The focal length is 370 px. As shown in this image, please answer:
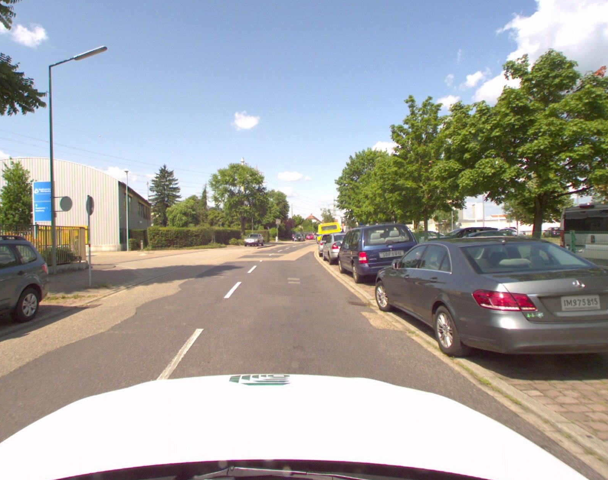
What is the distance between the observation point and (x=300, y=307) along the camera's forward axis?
765 cm

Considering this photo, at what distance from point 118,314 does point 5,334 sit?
184cm

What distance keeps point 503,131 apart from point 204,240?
33.4 m

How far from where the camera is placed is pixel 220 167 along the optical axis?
54810 mm

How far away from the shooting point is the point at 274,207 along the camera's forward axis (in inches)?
2918

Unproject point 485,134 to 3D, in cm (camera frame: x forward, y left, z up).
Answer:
(1259, -563, 331)

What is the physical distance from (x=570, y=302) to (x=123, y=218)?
135ft

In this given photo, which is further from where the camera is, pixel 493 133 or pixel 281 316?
pixel 493 133

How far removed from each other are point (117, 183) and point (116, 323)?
34.5 metres

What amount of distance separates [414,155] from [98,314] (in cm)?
1807

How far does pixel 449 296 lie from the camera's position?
190 inches

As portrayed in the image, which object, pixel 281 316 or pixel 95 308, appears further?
pixel 95 308

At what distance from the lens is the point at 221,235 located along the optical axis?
46.4 m

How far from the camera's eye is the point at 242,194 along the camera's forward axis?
174 ft

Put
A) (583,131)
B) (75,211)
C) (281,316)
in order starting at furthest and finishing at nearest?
(75,211) → (583,131) → (281,316)

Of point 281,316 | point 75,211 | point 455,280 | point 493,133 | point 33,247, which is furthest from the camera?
point 75,211

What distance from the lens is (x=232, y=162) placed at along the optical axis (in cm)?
5538

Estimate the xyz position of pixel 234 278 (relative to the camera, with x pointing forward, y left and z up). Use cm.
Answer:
(1208, 236, -125)

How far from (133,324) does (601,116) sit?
1341cm

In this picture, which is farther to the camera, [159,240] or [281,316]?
[159,240]

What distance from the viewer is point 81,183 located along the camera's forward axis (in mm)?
34882

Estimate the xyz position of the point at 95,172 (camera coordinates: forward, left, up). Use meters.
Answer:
(35.24, 21.29, 6.79)

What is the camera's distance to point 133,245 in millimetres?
36670
